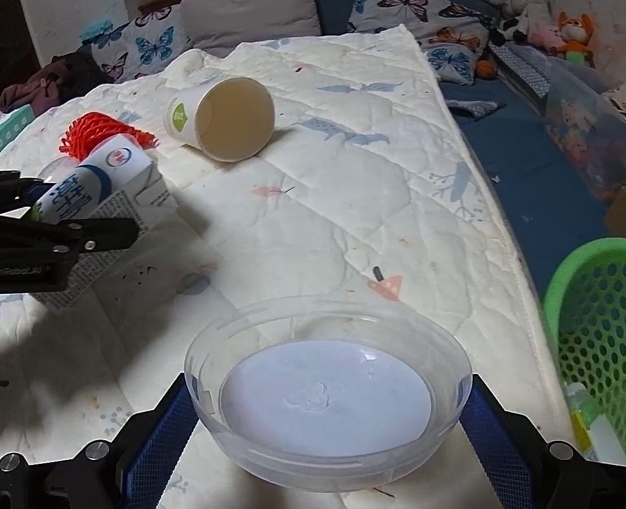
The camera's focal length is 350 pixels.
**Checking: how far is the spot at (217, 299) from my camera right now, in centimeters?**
18.2 centimeters

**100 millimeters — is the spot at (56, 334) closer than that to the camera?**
No

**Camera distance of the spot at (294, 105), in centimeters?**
33.4 centimeters

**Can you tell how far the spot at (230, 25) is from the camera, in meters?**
1.255 meters

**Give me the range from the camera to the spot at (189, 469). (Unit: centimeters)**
12.2 centimeters

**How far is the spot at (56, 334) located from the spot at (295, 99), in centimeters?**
31.0 centimeters

